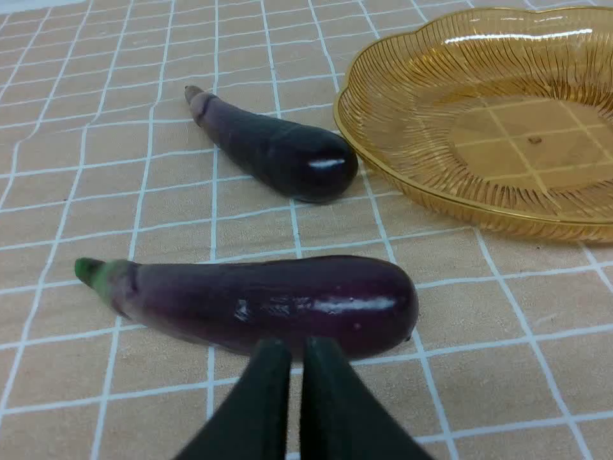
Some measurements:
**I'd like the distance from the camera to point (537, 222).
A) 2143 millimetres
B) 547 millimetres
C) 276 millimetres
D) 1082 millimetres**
C)

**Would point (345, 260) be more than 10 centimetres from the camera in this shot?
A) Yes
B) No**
A)

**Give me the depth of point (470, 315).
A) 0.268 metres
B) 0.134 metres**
A)

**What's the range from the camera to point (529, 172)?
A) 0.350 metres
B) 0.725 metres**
A)

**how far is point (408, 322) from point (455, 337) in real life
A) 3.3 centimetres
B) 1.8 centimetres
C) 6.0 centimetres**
A)

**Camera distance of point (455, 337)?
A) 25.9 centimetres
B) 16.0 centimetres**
A)

